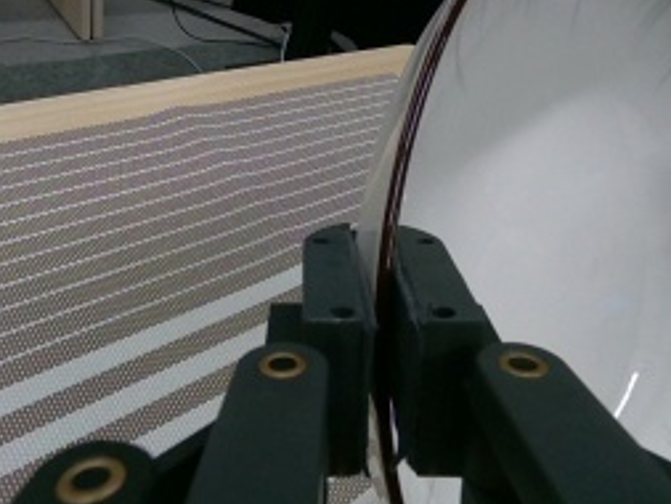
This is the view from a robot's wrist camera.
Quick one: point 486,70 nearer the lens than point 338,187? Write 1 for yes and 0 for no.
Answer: 1
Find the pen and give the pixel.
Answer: This photo doesn't show any pen.
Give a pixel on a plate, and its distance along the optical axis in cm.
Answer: 613,197, 18 centimetres
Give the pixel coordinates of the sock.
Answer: I can't find the sock in this picture.
